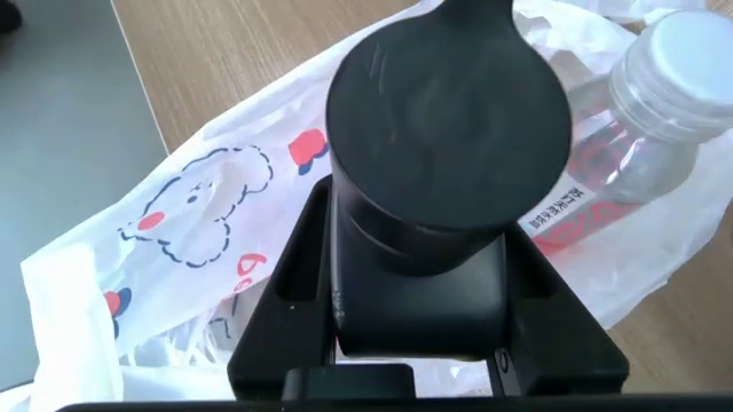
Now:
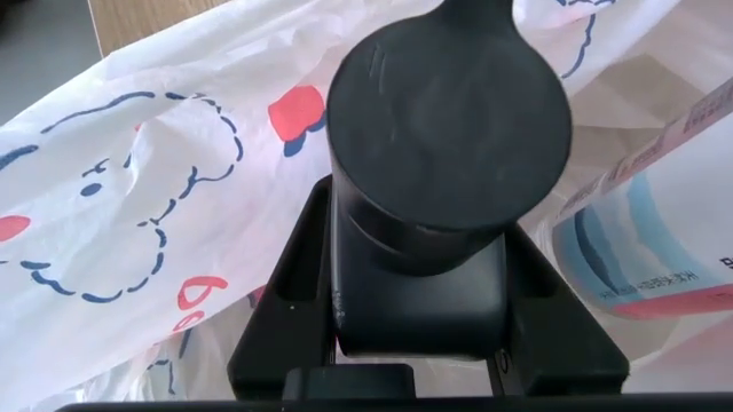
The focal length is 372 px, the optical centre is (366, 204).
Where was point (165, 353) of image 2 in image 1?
[221, 311]
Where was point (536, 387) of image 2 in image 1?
on the gripper
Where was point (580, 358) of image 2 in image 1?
on the gripper
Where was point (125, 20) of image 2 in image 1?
[159, 73]
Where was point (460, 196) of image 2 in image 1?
on the gripper
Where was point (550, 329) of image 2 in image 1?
on the gripper
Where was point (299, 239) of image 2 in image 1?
on the gripper
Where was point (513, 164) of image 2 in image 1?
on the gripper
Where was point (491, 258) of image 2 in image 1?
on the gripper
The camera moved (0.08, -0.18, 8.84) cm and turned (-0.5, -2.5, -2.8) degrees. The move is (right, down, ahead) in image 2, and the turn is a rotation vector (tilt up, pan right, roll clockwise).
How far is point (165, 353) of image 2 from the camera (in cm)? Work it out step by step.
In image 1: (221, 311)
Lens distortion: small
With the camera's turn undone = (221, 311) rotated by (0.5, 2.5, 2.8) degrees = (235, 299)
Shift in x = 235 - 165 = 70 px
Pixels from centre = 235 - 366 = -131 px
Depth = (focal length * move right - pixels from centre * move ahead) / shift = (372 * 0.08 - (-131) * 8.84) / 70 = (29.76 - (-1158.04)) / 70 = 1187.8 / 70 = 17.0 cm
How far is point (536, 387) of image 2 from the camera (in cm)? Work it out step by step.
In image 1: it moves with the camera, so can't triangulate
Depth ~ 6.9 cm
